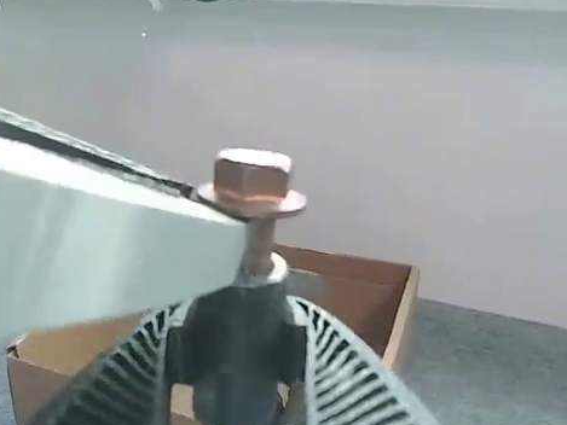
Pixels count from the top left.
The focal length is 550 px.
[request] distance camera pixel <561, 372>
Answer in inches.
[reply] Somewhere near 15.1 inches.
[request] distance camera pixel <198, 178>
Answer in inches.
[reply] Somewhere near 20.4 inches.
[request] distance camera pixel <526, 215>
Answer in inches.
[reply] Somewhere near 16.5 inches.
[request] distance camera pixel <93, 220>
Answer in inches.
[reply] Somewhere near 2.9 inches.
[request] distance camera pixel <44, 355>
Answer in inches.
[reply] Somewhere near 11.7 inches.
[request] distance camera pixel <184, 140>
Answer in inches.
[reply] Somewhere near 20.1 inches.
